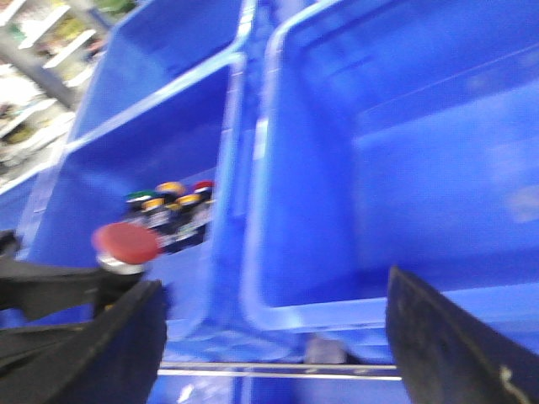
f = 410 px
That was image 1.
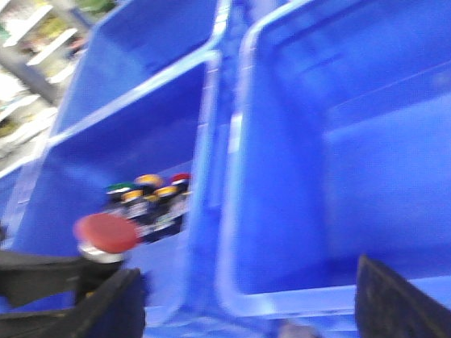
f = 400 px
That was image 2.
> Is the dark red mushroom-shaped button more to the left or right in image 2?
left
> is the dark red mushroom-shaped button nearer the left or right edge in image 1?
left
